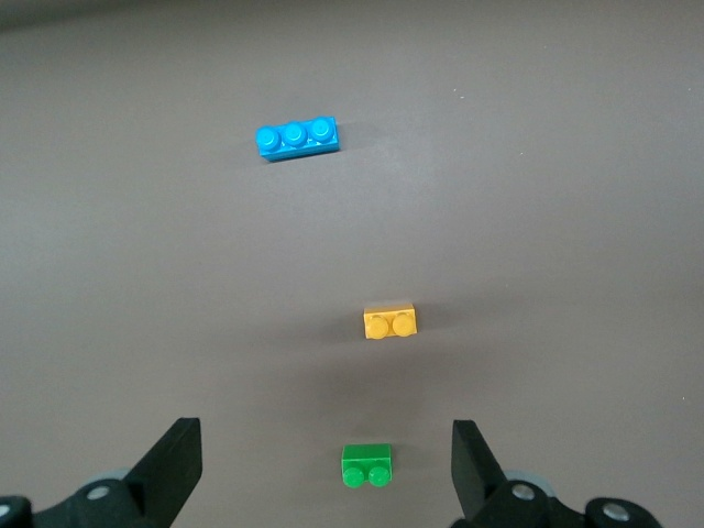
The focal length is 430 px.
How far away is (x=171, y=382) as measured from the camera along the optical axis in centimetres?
57.6

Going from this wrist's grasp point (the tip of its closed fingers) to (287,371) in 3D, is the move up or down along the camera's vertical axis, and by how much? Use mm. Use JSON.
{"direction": "down", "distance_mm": 74}

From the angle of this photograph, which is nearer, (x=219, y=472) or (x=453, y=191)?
(x=453, y=191)

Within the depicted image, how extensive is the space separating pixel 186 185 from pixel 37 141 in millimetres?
204

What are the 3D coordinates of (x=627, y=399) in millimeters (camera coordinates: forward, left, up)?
(555, -358, -172)

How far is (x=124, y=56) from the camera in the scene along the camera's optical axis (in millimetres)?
536

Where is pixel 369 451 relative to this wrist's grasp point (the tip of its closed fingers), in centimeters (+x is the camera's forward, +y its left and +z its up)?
(39.3, -2.8, -17.8)

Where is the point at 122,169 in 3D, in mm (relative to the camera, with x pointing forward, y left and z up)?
(550, 302, 129)

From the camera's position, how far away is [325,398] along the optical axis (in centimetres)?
57.0

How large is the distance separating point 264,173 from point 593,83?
423 millimetres

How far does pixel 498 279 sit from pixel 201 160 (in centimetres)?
41.1

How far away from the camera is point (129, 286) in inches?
22.23

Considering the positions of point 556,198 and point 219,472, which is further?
point 219,472

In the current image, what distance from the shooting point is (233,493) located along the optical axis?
589mm

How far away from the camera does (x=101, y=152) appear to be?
0.549 metres

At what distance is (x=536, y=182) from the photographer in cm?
53.3

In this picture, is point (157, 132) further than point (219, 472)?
No

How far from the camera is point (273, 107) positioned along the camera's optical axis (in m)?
0.536

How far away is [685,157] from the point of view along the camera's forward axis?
523mm

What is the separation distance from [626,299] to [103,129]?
2.322 feet

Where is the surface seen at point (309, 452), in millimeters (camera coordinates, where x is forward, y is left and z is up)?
(578, 62, -250)

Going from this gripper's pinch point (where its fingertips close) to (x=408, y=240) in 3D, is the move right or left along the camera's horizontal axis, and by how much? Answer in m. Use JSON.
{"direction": "right", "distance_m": 0.078}

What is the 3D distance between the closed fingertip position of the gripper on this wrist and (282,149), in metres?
0.405

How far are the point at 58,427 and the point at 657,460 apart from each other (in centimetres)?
81.6

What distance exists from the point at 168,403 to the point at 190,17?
50.4 cm
